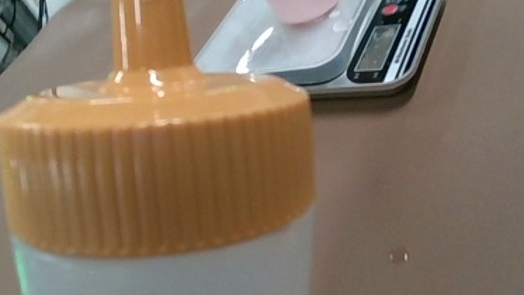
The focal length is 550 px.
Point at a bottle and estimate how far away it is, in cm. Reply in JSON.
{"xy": [158, 180], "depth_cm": 7.4}
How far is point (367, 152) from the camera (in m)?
0.36
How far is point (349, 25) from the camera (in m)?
0.42
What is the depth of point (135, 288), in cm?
7.8
